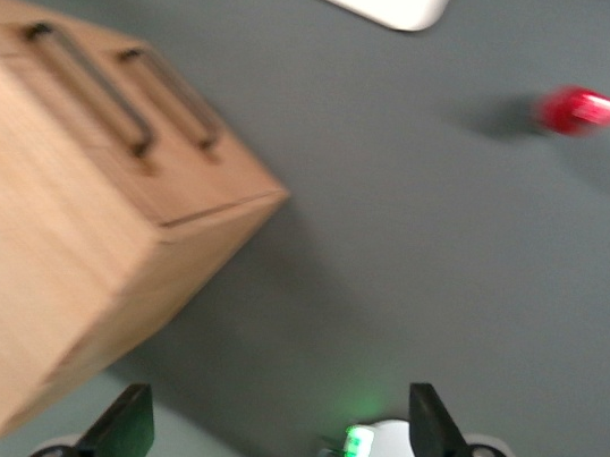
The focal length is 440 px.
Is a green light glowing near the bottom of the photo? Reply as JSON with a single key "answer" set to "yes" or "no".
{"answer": "yes"}
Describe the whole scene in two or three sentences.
A light wooden cabinet-like box with two dark bar handles sits at the left on a plain grey surface. A shiny red object is near the right edge, and part of a white object shows at the top. Two dark gripper fingers reach in from the bottom, with a white object and a glowing green light between them.
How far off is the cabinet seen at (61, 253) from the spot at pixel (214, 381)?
~501 mm
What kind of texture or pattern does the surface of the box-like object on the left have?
Light wood grain
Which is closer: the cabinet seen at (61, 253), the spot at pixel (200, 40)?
The closer one is the cabinet seen at (61, 253).
